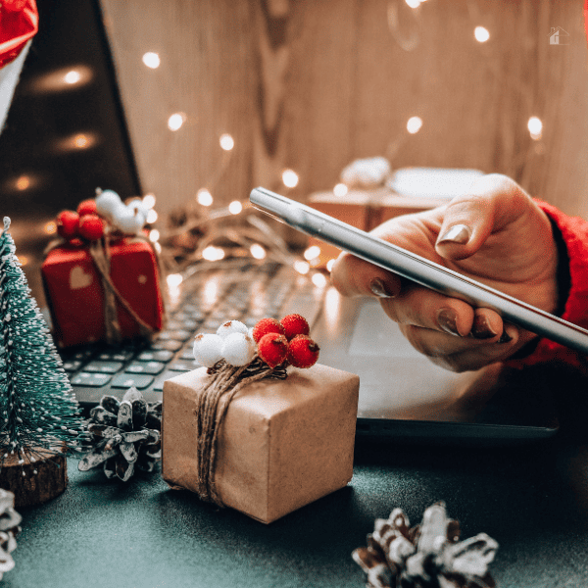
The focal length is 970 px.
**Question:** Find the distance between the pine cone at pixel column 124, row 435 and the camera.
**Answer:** Roughly 452 millimeters from the viewpoint.

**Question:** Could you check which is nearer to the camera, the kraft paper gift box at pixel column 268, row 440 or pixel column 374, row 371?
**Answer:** Going with the kraft paper gift box at pixel column 268, row 440.

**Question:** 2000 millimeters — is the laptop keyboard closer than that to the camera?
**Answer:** Yes.

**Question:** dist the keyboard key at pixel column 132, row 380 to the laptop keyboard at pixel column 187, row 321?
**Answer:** Estimated: 123 millimeters.

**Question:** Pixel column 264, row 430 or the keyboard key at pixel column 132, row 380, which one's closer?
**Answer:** Should be pixel column 264, row 430.

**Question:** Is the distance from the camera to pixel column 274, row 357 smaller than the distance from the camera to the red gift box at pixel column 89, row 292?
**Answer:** Yes.

